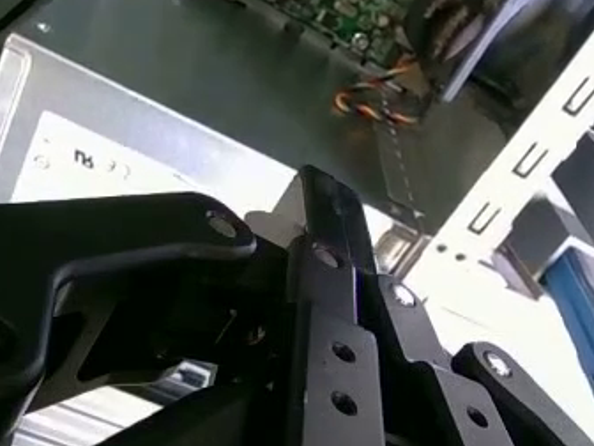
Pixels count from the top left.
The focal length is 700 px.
### From the camera, how far is point (465, 181) (centimeters)?
21.3 centimetres

### Work out how far point (515, 276) is from point (230, 257). Answer in centimeters.
22.3 centimetres

### Point (407, 197) is how far from the camera (centimeters)?
24.6 centimetres

